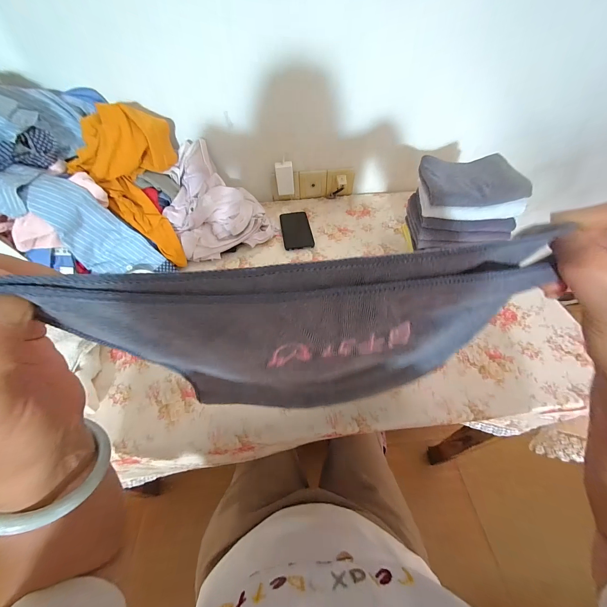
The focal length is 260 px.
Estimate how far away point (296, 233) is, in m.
0.718
